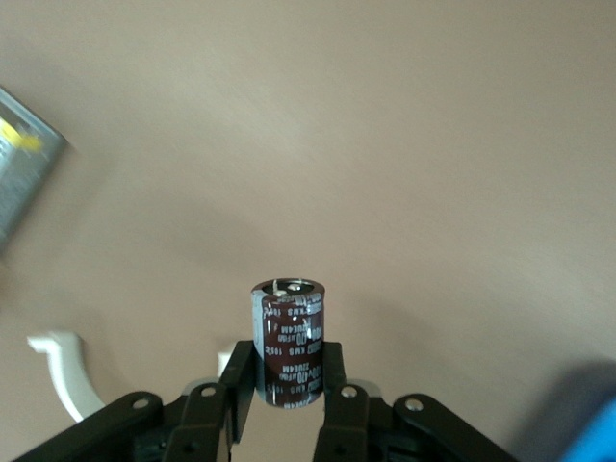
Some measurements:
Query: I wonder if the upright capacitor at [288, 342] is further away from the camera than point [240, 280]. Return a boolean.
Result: False
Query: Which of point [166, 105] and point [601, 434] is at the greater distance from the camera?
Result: Point [166, 105]
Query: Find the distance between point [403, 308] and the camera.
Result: Roughly 281mm
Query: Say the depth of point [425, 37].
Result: Roughly 268mm
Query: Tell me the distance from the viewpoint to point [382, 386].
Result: Roughly 287mm
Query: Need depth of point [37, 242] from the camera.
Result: Roughly 330mm
